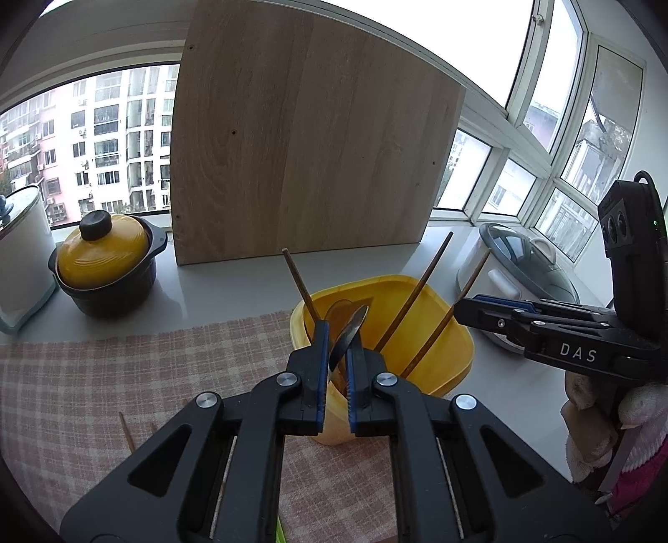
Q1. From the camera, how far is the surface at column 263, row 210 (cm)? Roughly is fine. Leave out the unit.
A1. 39

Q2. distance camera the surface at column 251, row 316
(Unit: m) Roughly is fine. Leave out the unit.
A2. 0.33

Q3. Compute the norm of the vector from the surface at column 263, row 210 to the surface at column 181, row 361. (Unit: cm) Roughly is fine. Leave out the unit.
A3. 25

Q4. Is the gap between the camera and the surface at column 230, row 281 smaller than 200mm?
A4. No.

